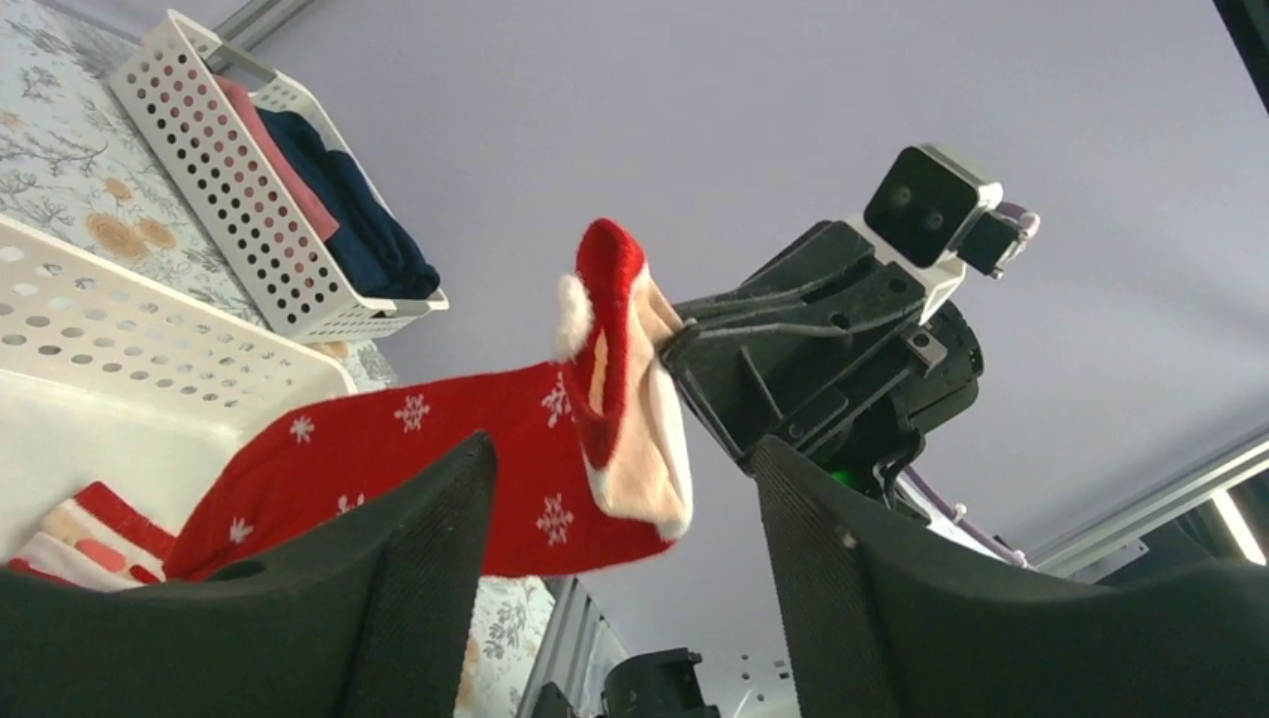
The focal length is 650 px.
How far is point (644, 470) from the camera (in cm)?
16.1
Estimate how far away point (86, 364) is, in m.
0.340
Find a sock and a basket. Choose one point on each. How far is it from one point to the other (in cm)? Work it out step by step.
Sock: at (618, 320), depth ~ 15.1 cm
Basket: at (315, 310), depth ~ 53.5 cm
Difference in the image plane ~ 26.8 cm
Depth difference = 53.5 - 15.1 = 38.4 cm
Total distance = sqrt(difference in the image plane**2 + depth difference**2) = sqrt(26.8**2 + 38.4**2) = 46.8 cm
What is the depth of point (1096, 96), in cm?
72.6
